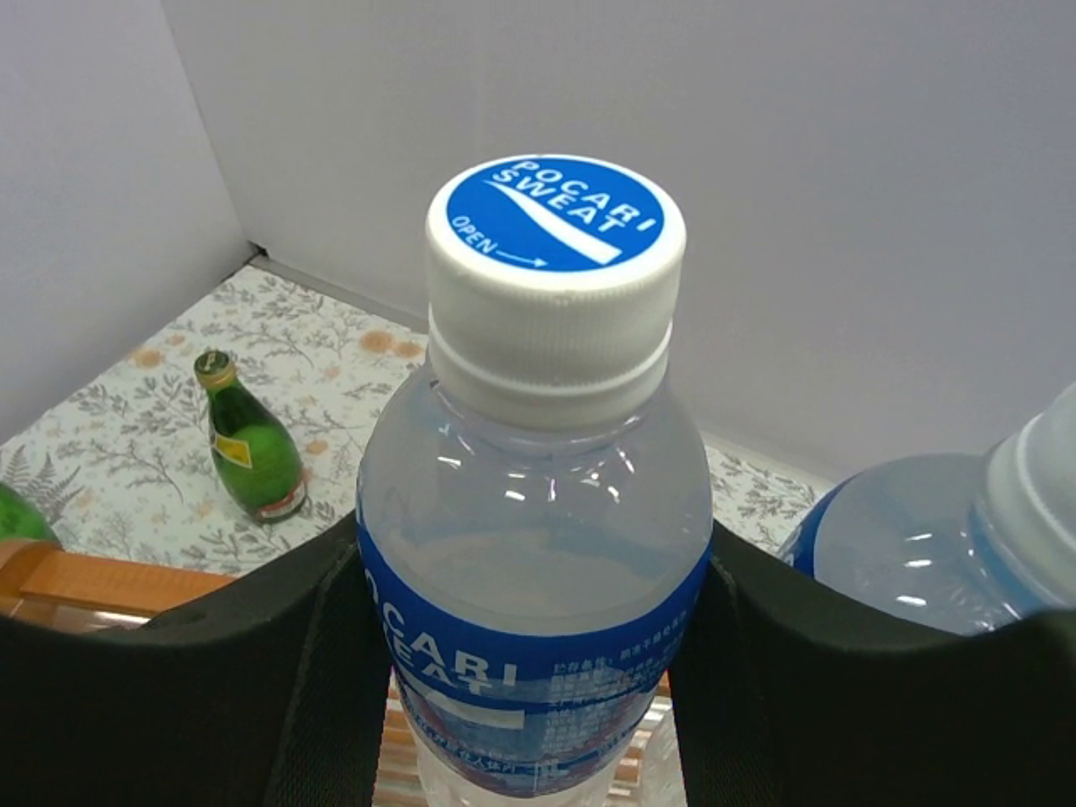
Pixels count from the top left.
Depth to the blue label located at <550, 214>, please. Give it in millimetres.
73

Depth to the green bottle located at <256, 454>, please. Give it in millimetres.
548

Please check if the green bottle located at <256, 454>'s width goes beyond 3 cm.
yes

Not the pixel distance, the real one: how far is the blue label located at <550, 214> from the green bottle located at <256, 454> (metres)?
0.53

